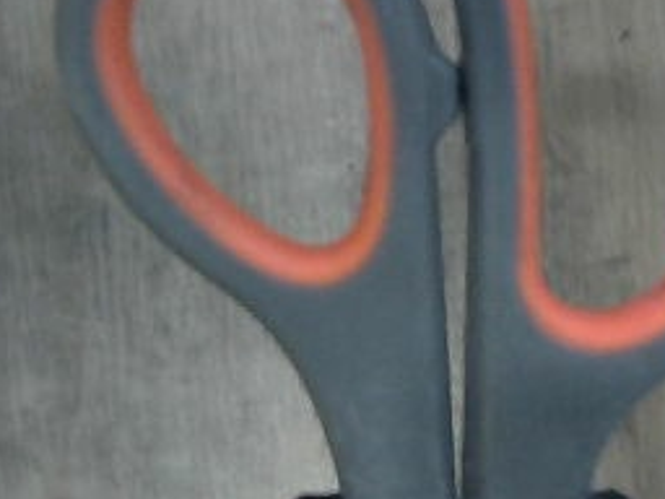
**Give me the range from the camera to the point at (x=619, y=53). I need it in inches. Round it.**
8 inches

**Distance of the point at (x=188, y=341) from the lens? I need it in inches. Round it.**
9 inches

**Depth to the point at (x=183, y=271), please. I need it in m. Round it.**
0.22 meters

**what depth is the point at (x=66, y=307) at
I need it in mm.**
223 millimeters

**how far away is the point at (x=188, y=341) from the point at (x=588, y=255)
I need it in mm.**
75 millimeters

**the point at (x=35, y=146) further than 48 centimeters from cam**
no

